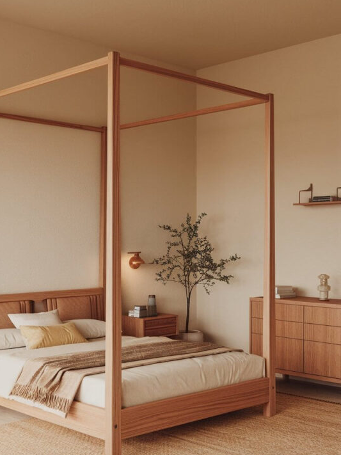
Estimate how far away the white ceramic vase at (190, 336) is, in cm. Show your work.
Edges: (179, 336), (203, 336)
Actual size ≈ 26.9 cm
Apparent size = 203 - 179 = 24 px
Focal length ≈ 650 px
Depth = focal length * actual size / apparent size = 650 * 26.9 / 24 = 728.5 cm
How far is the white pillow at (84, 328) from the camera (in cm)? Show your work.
Edges: (66, 321), (105, 321)
Actual size ≈ 36.1 cm
Apparent size = 105 - 66 = 39 px
Depth = focal length * actual size / apparent size = 650 * 36.1 / 39 = 601.7 cm
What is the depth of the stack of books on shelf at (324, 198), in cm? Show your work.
Edges: (311, 199), (340, 198)
Actual size ≈ 28.9 cm
Apparent size = sqrt((340 - 311)^2 + (199 - 198)^2) = 29 px
Depth = focal length * actual size / apparent size = 650 * 28.9 / 29 = 647.8 cm
